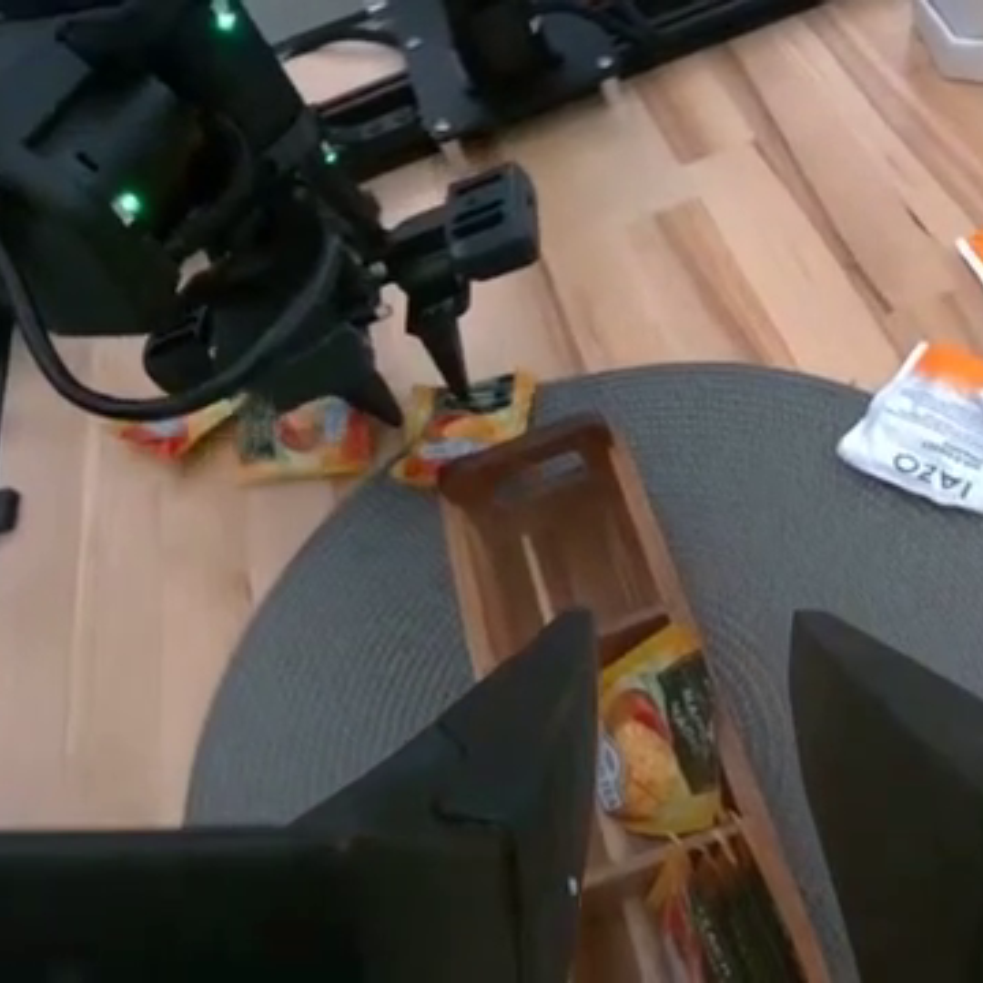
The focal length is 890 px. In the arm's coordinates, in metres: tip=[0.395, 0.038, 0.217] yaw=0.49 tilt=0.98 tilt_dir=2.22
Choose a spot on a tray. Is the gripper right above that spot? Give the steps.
Tray: at (550, 520)
Going straight down, the gripper lands at: (797, 903)
Gap right in the image ≈ -0.088 m
Gap up in the image ≈ 0.158 m
Image right, in the arm's axes = (cos(yaw), sin(yaw)) = (cos(0.49), sin(0.49)) = (0.882, 0.471)
Image up, in the arm's axes = (-sin(yaw), cos(yaw)) = (-0.471, 0.882)
Move = gap right · image right + gap up · image up = -0.088 · (0.882, 0.471) + 0.158 · (-0.471, 0.882) = (-0.152, 0.098) m
Target = tip + move = (0.395, 0.038) + (-0.152, 0.098) = (0.243, 0.136) m
Distance to move = √((-0.152)² + 0.098²) = 0.181 m
Lined up (within 0.02 m)? 0.181 ≥ 0.02, so no
